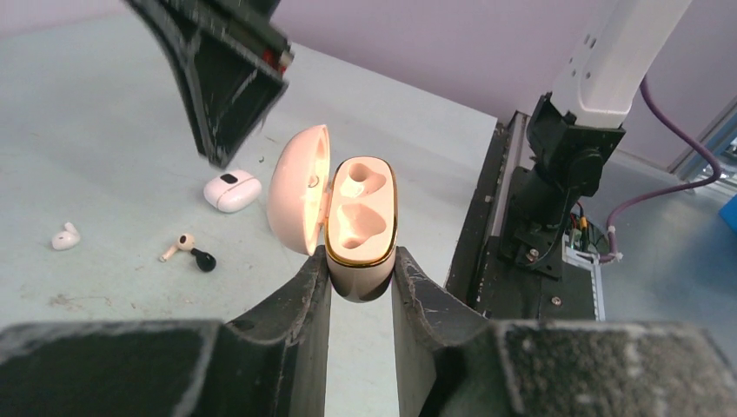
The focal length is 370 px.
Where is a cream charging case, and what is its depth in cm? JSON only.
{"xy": [348, 208], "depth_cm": 12.0}
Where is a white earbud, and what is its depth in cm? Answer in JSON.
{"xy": [65, 241], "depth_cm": 30.7}
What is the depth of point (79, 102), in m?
0.46
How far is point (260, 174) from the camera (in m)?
0.43
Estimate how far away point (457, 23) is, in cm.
65.6
